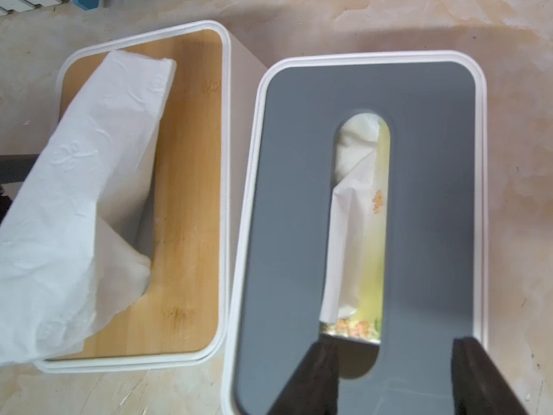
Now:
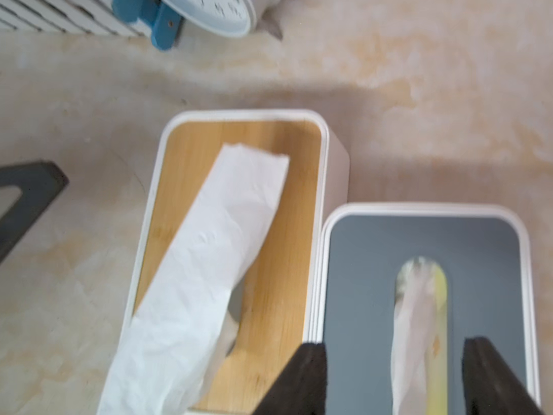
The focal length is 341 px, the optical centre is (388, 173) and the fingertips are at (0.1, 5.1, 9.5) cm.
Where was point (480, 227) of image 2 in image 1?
[429, 73]
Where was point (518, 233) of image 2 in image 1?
[474, 77]
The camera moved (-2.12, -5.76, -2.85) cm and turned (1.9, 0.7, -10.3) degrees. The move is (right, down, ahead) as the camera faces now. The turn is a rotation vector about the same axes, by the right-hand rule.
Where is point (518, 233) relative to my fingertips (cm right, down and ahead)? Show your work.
Match in image 1: (474, 77)
Lens distortion: small, but non-square pixels can throw off triangulation
Depth ≈ 19.6 cm
Right of the camera ≈ 7.5 cm
Down from the camera ≈ 3.2 cm
From the fingertips = (right, down, depth) - fingertips = (7.5, 3.2, 19.6) - (0.1, 5.1, 9.5) = (7.4, -1.9, 10.1) cm
Between the fingers? no
